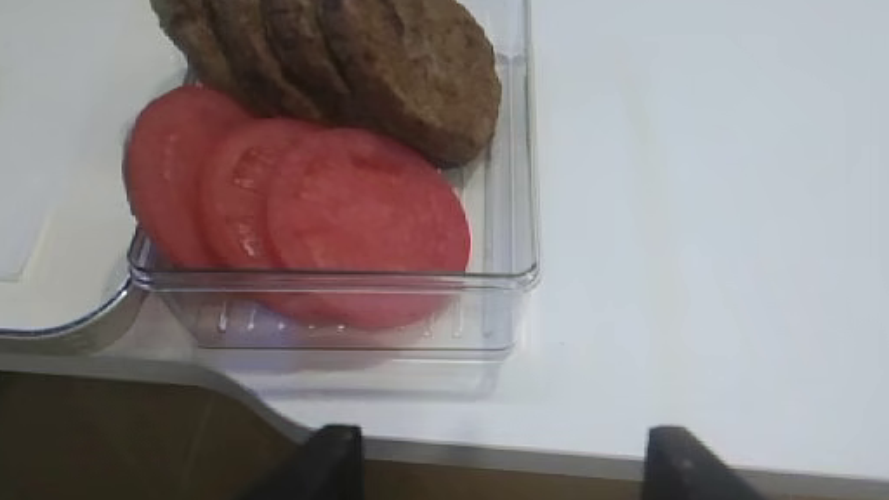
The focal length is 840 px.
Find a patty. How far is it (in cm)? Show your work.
Position in the image: (417, 61)
Edge pixels: (323, 2), (497, 108)
Apparent size = sqrt((497 - 323)^2 + (108 - 2)^2) = 204 px
Actual size: about 8.2 cm
Depth = focal length * actual size / apparent size = 840 * 8.2 / 204 = 33.8 cm
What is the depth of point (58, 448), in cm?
114.9
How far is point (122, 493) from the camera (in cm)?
111.5
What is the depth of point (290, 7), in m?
0.324
